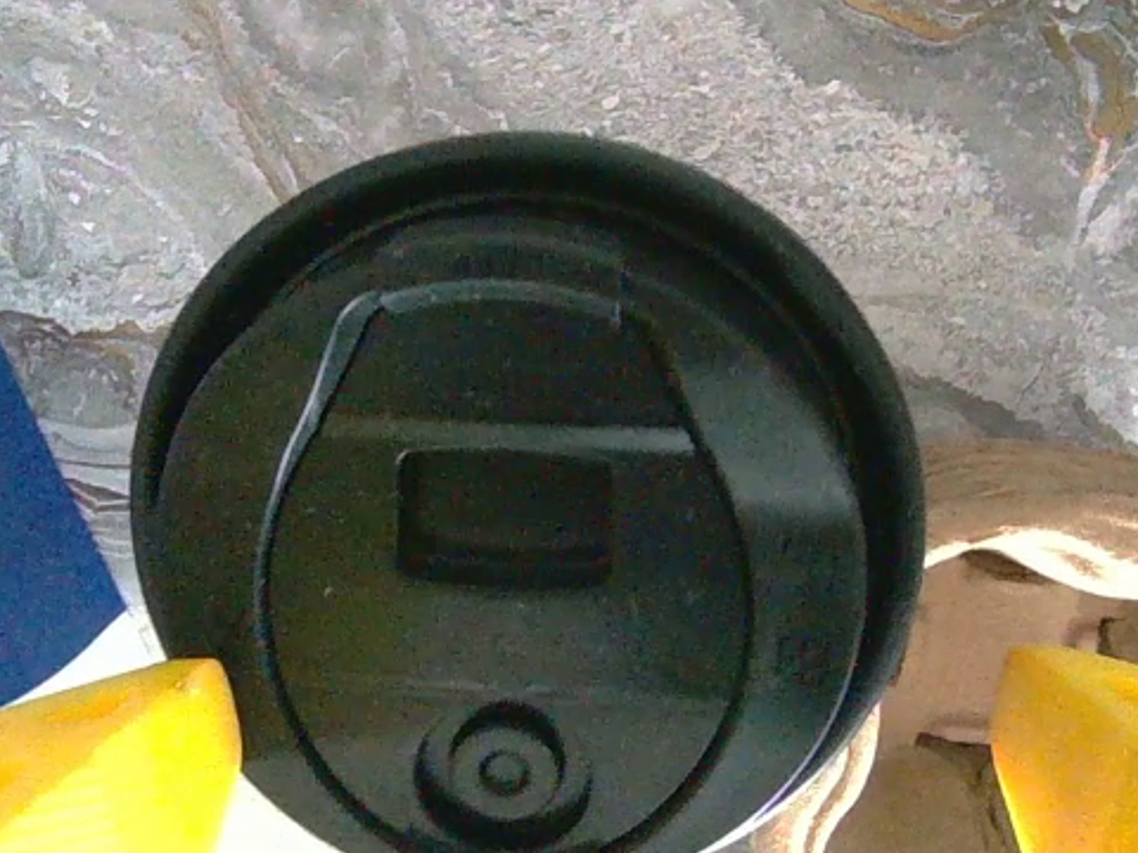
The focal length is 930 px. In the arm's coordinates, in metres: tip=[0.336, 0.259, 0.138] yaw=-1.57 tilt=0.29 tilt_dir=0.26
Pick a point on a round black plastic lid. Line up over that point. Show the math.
Round black plastic lid: pixel (520, 515)
Where the gripper would land: (615, 699)
Error right in the image ~ -0.008 m
Error up in the image ~ 0.021 m
Image right, in the arm's axes = (cos(yaw), sin(yaw)) = (cos(-1.57), sin(-1.57)) = (0.001, -1.000)
Image up, in the arm's axes = (-sin(yaw), cos(yaw)) = (1.000, 0.001)
Move = error right * image right + error up * image up = -0.008 * (0.001, -1.000) + 0.021 * (1.000, 0.001) = (0.021, 0.008) m
Goal = tip + move = (0.336, 0.259) + (0.021, 0.008) = (0.357, 0.267) m
Length of the move = sqrt(0.021**2 + 0.008**2) = 0.022 m
Lined up to begin with (within 0.02 m)? 0.022 >= 0.02, so no
